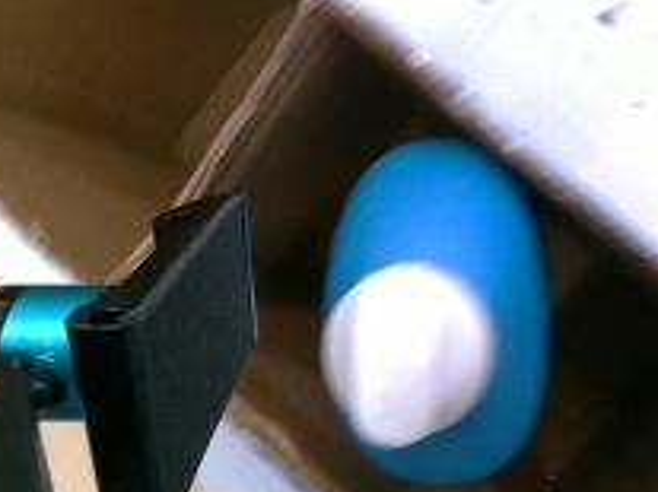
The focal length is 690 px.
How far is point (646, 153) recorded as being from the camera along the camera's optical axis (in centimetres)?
29.3

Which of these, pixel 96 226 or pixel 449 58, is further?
pixel 449 58

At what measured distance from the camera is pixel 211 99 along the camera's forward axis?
357 mm

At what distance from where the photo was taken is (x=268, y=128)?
0.206m

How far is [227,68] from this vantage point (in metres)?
0.350

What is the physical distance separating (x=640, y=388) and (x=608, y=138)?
11.3 centimetres

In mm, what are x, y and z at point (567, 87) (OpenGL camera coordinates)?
(110, 73, -304)

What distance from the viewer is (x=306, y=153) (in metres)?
0.246

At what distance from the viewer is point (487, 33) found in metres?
0.316

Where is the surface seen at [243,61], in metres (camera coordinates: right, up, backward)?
(-0.042, 0.093, -0.352)

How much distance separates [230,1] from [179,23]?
0.095 ft

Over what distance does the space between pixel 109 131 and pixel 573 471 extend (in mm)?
250

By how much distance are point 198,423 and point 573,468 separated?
0.250 meters

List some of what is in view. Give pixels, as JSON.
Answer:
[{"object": "bottle", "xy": [433, 309]}]

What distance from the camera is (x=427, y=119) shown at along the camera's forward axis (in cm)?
30.1

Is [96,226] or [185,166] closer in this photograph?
[96,226]

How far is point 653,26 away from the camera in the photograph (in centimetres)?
29.2
